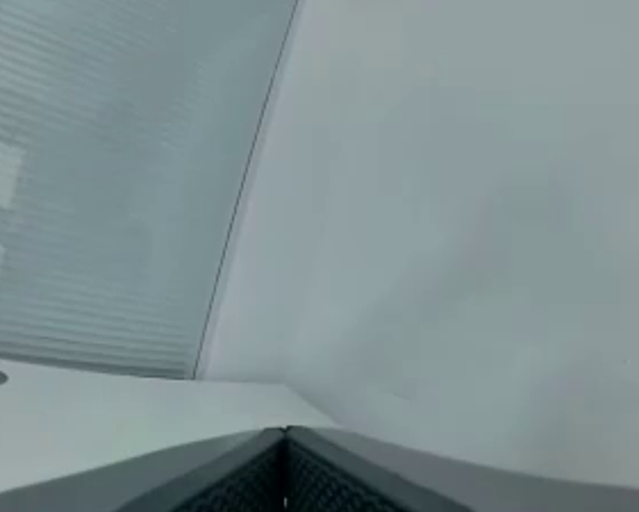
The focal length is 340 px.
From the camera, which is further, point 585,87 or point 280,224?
point 280,224

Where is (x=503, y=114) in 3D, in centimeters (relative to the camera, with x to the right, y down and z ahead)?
(41.0, -31.2, 69.1)

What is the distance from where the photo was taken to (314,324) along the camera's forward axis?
37.82 inches

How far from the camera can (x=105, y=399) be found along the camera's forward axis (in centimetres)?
56.1

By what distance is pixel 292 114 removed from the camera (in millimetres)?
947

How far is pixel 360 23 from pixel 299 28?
0.920 feet

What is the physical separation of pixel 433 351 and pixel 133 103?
0.866m

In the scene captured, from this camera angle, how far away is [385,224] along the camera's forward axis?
86.0cm

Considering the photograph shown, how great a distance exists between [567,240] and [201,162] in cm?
81.7

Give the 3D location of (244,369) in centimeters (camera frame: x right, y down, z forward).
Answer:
(-21.7, 33.3, 95.3)

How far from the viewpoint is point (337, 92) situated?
3.423 feet

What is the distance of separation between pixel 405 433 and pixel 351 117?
34.89 inches

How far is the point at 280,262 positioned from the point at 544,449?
0.775m

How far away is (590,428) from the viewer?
0.462m

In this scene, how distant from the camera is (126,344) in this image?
745 millimetres

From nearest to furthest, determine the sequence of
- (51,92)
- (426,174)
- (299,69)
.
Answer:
1. (51,92)
2. (426,174)
3. (299,69)

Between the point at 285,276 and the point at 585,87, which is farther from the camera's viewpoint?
the point at 285,276

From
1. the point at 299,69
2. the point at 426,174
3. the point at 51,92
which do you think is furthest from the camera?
the point at 299,69

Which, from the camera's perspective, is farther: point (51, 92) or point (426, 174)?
point (426, 174)

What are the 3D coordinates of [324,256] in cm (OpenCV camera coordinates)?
(1.3, 0.0, 99.0)

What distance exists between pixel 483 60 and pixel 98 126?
90.9cm

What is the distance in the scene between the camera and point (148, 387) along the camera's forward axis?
0.676 meters

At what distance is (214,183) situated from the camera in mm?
850
